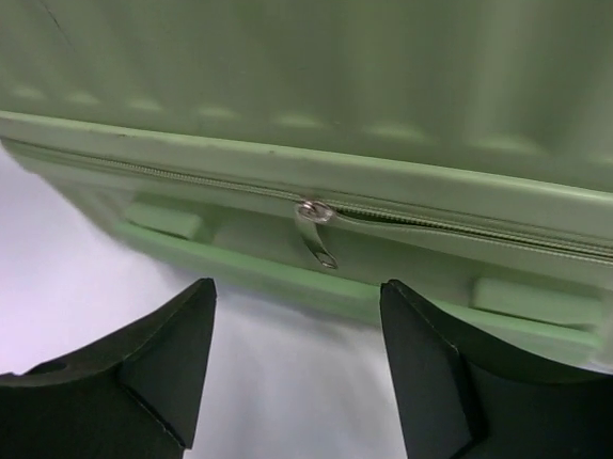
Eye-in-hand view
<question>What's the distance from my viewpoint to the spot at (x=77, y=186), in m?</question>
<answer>0.237 m</answer>
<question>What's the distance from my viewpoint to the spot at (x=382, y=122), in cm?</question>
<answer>12.9 cm</answer>
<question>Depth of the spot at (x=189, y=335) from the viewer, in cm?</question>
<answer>11.6 cm</answer>
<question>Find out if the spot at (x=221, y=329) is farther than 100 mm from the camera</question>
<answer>yes</answer>
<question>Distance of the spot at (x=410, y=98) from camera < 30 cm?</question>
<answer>yes</answer>
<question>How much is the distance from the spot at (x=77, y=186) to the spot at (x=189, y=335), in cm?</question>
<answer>16.5 cm</answer>
